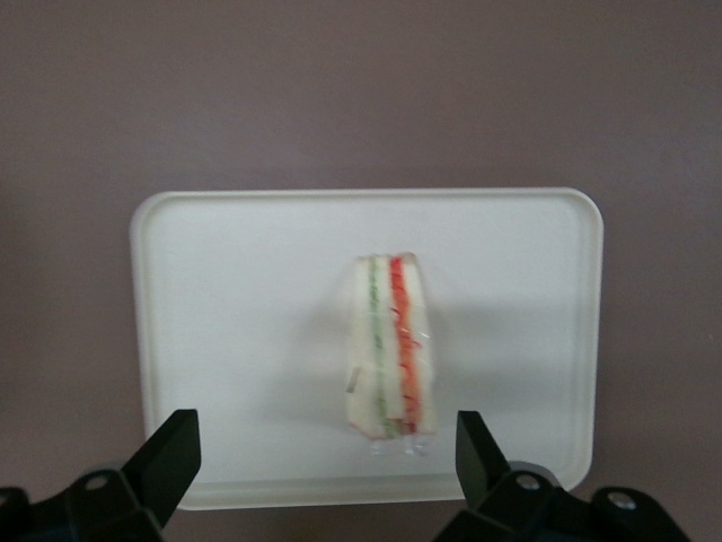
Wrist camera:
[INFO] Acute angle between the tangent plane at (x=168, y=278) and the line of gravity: 88°
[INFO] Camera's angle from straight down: 6°
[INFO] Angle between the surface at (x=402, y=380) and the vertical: 45°
